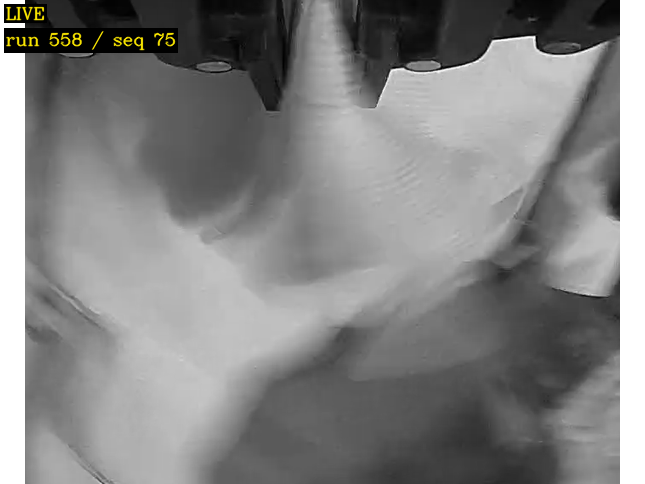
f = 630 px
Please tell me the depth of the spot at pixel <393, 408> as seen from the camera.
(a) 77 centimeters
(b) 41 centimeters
b
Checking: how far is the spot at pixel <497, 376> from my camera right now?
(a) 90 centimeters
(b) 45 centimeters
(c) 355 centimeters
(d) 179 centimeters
b
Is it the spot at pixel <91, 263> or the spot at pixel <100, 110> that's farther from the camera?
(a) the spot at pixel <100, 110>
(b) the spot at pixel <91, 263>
b
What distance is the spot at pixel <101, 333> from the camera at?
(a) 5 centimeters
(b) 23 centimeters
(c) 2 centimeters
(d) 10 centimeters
b
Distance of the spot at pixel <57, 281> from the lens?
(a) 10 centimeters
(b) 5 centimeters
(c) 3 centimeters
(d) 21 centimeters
d
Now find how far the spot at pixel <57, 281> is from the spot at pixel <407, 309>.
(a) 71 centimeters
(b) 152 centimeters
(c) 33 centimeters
c
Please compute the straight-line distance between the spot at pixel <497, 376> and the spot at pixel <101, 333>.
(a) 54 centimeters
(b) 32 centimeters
b
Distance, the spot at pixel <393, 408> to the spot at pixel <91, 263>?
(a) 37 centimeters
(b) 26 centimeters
b
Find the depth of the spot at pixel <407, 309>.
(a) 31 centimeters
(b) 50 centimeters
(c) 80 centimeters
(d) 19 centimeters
b
